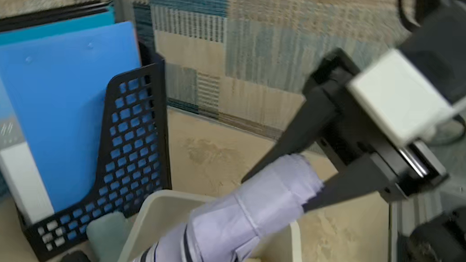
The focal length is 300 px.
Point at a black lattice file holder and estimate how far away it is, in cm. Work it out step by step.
Position in the image: (132, 174)
Opposite edges: (56, 255), (165, 98)
Span in the image = sqrt((165 - 56)**2 + (255 - 98)**2) = 191 px
Physical span ~ 30.8 cm
Depth = focal length * physical span / span in the image = 300 * 30.8 / 191 = 48.4 cm
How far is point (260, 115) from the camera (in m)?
0.79
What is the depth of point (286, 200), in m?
0.17
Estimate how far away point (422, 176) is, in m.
0.17
